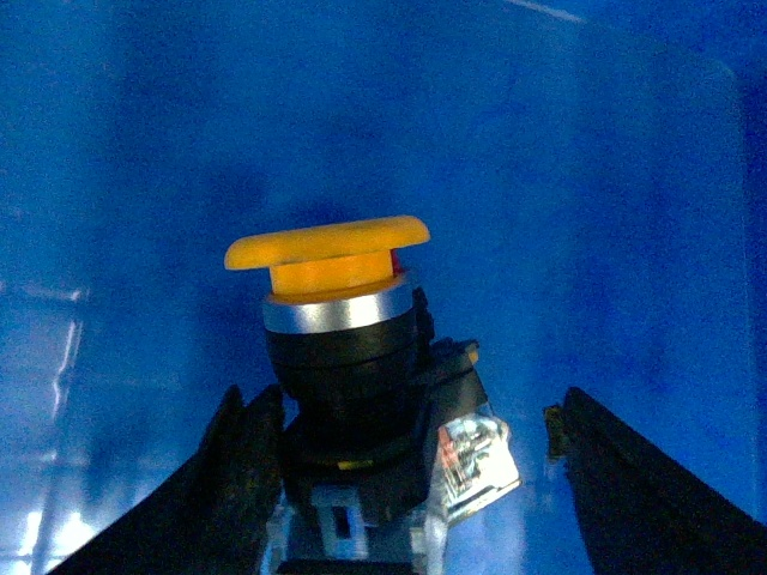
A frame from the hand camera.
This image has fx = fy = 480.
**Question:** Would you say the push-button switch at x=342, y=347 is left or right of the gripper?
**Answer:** Left

